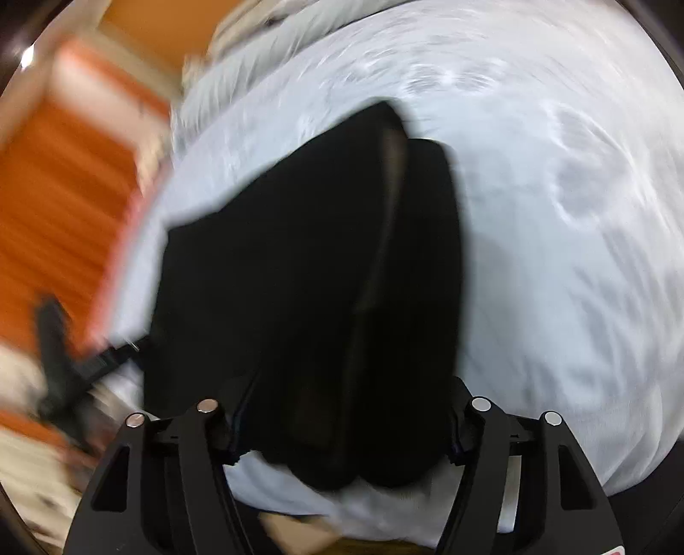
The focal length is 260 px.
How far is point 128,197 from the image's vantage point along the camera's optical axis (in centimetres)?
176.1

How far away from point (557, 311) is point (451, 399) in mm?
64

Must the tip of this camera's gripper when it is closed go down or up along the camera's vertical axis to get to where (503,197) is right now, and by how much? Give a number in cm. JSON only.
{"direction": "up", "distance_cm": 8.6}

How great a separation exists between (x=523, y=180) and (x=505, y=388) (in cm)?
11.3

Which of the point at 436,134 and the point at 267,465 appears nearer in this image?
the point at 267,465

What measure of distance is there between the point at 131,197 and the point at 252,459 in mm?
2709

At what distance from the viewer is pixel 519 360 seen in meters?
0.092

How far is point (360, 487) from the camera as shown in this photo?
107 millimetres

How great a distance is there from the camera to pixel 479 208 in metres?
0.129

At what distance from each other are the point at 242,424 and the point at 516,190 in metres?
0.170

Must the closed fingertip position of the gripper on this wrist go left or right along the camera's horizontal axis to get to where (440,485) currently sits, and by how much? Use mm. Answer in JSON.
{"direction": "right", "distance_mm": 42}

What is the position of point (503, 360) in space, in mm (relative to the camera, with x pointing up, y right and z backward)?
(-32, 69, -96)

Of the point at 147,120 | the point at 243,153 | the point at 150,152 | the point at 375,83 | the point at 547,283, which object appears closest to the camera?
the point at 547,283

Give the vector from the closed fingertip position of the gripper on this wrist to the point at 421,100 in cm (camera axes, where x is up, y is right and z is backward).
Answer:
(20.6, 6.9, -6.1)

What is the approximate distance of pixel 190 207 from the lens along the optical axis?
0.433 metres

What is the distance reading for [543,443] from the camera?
5.0cm

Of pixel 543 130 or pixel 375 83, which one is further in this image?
pixel 375 83

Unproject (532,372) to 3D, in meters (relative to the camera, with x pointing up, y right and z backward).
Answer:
(-0.036, 0.080, -0.086)

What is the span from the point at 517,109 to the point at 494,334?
16.9 cm

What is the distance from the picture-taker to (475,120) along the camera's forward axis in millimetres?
151

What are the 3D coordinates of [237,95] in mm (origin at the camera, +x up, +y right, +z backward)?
(781, -433, -808)

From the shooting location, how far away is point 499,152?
0.132 metres

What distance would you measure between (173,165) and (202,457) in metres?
1.348

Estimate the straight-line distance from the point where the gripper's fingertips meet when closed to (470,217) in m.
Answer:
0.101

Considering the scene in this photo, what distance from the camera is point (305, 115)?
299 millimetres

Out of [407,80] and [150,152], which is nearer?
[407,80]

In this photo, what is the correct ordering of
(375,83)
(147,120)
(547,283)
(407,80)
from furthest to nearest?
(147,120) > (375,83) > (407,80) > (547,283)
